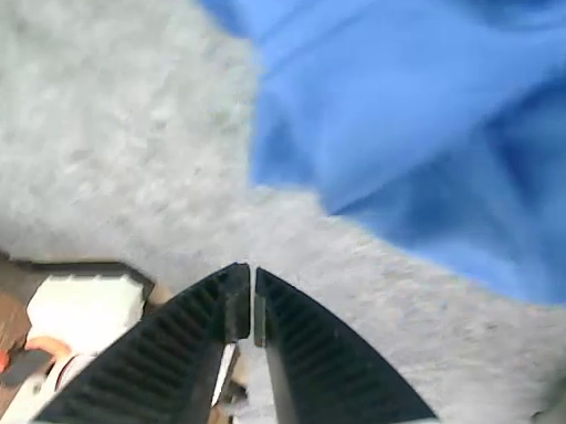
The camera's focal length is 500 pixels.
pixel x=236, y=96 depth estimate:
14.4cm
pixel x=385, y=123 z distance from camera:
13.6cm
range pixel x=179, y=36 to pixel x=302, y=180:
5.7cm
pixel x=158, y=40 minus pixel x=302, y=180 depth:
-2.5cm
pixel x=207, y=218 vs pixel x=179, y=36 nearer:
pixel x=179, y=36
